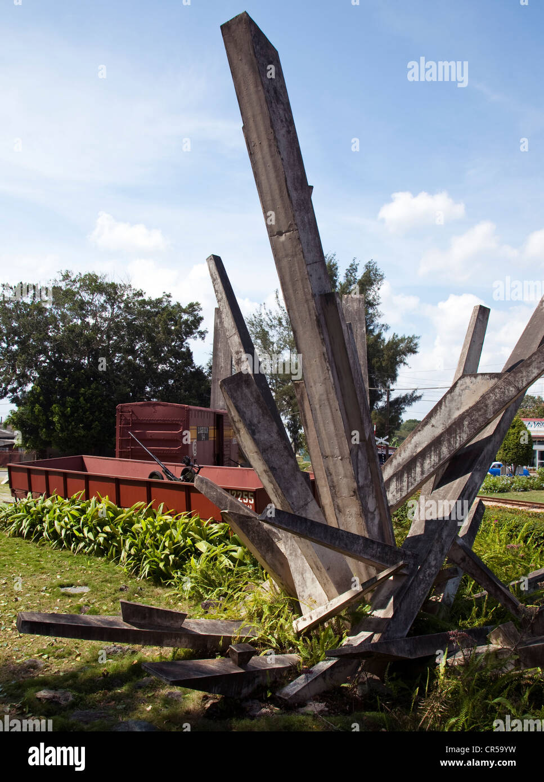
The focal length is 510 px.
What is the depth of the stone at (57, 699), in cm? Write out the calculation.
Edge pixels: (35, 693), (73, 700)
Real size ~ 28.5 cm
Size in pixels = sqrt((73 - 35)**2 + (700 - 693)**2) = 39 px
Depth = focal length * real size / size in pixels = 510 * 28.5 / 39 = 372.7 cm
